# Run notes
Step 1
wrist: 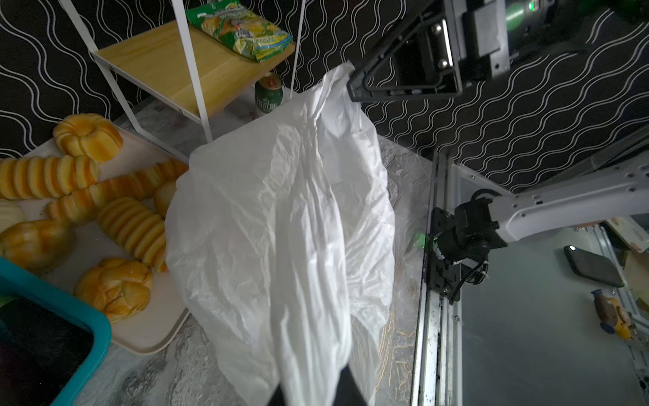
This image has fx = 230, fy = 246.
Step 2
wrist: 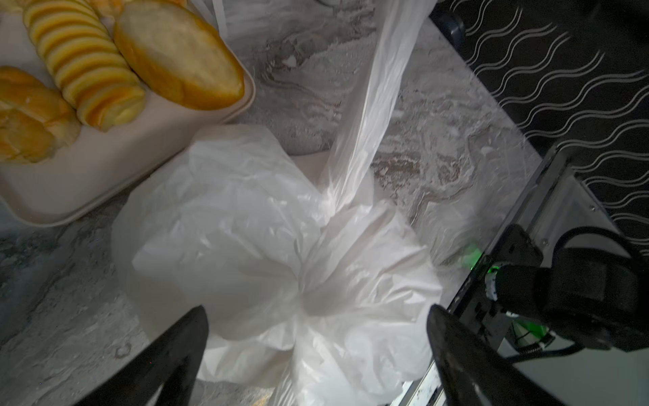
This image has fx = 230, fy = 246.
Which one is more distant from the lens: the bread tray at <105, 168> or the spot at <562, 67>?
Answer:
the spot at <562, 67>
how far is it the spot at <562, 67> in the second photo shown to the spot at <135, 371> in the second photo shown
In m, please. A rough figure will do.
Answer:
Roughly 0.60 m in a straight line.
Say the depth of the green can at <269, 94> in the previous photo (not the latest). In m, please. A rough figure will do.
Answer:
Around 0.49 m.
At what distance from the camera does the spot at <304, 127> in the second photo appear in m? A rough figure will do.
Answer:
I'd say 0.32 m.
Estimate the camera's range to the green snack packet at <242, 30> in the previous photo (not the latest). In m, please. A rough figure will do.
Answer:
0.42 m.
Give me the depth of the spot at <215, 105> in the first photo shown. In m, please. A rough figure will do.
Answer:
Somewhere near 0.36 m.
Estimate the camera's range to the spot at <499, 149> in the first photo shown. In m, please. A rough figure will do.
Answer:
About 0.62 m.
